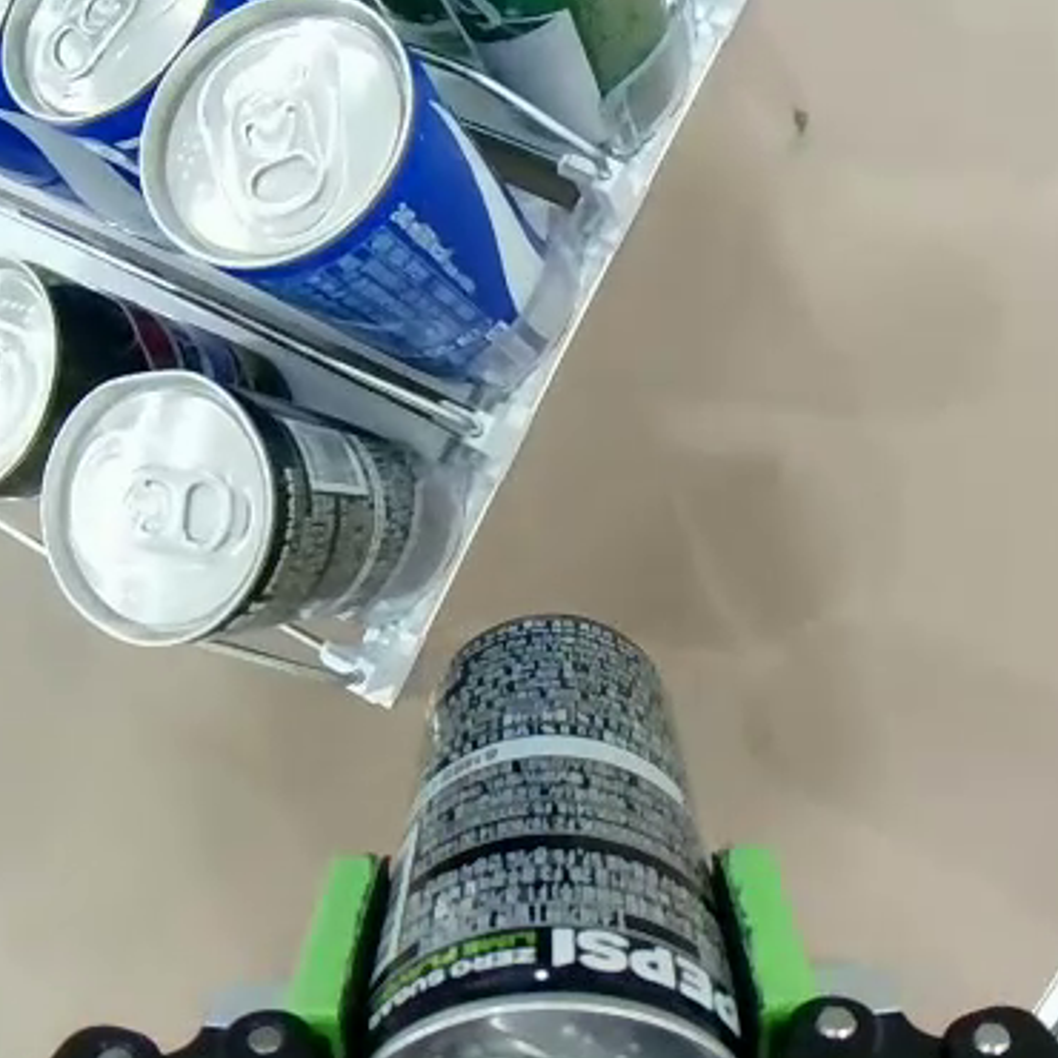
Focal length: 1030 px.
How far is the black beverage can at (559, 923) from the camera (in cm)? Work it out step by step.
Actual size ≈ 4.3 cm
Edge pixels: (381, 923), (722, 923)
Apparent size = 722 - 381 = 341 px
Distance from the camera = focal length × actual size / apparent size = 1030 × 4.3 / 341 = 13.0 cm
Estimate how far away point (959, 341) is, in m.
0.275
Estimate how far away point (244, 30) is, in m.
0.158
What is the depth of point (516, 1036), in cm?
10.3
